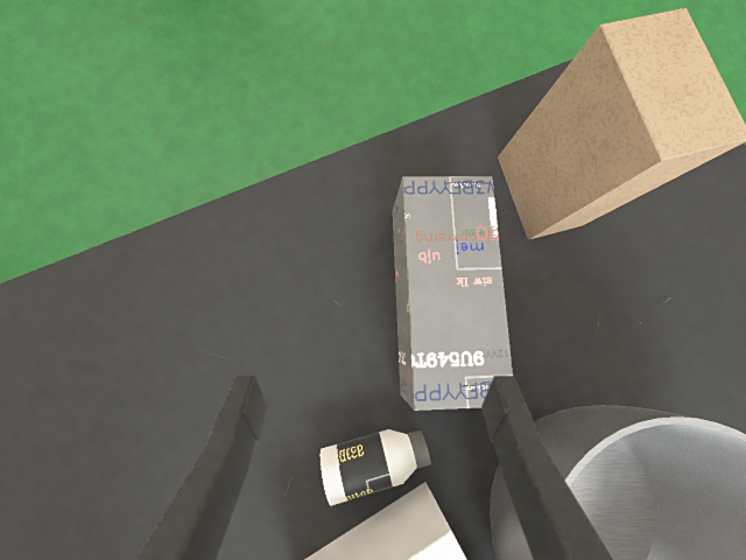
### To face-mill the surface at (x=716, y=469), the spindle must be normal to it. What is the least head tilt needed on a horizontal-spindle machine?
~8°

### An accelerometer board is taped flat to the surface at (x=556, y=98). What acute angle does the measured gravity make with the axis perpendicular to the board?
~90°

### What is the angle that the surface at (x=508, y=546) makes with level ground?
~86°

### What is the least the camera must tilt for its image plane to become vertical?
~79°

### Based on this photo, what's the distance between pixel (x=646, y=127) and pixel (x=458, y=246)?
~14.5cm

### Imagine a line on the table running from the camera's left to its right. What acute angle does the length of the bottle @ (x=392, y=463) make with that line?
~14°

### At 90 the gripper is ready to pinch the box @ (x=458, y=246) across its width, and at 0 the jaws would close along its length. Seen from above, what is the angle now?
~88°

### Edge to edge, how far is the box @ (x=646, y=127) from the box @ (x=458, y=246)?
~6.0cm

